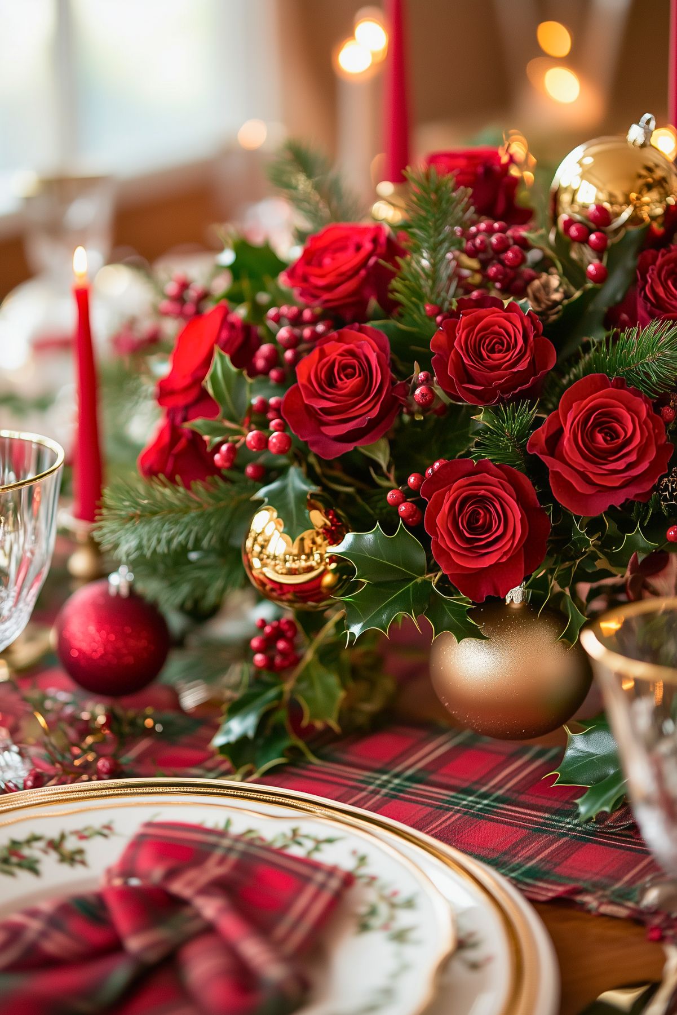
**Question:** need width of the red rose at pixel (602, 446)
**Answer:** I'd put it at 6.8 cm.

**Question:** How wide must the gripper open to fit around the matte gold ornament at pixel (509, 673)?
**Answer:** I'd say 8.3 cm.

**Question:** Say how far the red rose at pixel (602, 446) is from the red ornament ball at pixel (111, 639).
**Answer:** Estimated: 32.4 cm.

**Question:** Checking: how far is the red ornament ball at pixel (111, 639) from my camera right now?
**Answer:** It's about 94.1 cm away.

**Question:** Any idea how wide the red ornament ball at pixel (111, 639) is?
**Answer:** Around 6.9 cm across.

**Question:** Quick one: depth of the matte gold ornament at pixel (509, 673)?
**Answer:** Around 82.8 cm.

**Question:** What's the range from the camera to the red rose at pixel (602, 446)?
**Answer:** The camera is 77.9 cm from the red rose at pixel (602, 446).

